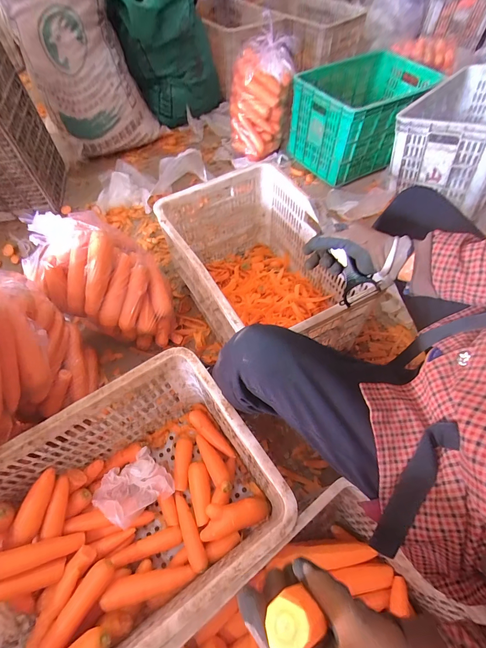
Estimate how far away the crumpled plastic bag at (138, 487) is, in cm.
62.6
